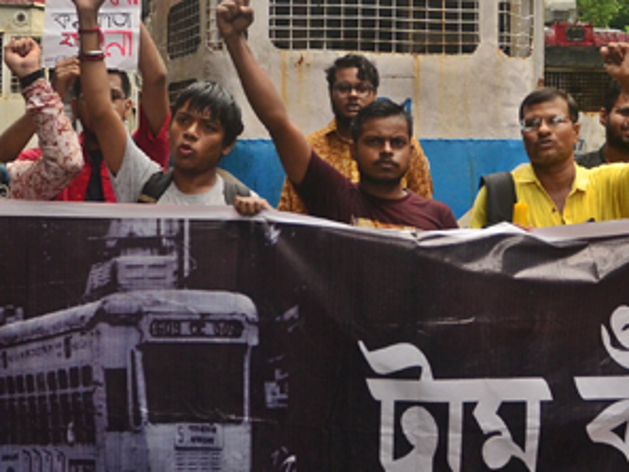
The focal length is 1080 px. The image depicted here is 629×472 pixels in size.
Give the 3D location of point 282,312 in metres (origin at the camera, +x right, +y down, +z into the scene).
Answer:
(-0.09, 0.23, 3.29)

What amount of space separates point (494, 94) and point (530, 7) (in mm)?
704

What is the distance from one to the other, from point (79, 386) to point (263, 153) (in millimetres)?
2792

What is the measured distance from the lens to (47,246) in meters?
3.36

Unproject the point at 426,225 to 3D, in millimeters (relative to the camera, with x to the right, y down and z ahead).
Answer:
(380, -37, 3608)

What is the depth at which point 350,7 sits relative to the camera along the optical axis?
21.2 ft

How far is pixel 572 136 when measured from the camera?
148 inches

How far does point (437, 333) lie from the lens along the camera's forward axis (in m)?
3.27

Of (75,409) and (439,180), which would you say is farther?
(439,180)

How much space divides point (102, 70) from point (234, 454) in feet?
4.16

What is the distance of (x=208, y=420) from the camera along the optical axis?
3.30 metres

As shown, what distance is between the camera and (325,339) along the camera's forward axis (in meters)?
3.28

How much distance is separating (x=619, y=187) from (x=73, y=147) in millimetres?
1845

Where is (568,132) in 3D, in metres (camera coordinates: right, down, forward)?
(0.89, -0.36, 3.71)

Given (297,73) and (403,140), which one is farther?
(297,73)

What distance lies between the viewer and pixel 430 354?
10.7 feet

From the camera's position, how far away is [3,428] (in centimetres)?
334

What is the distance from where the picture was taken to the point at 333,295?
3.28 meters

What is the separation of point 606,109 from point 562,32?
28.1ft

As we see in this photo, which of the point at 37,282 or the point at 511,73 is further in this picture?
the point at 511,73

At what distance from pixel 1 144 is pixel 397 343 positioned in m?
1.81
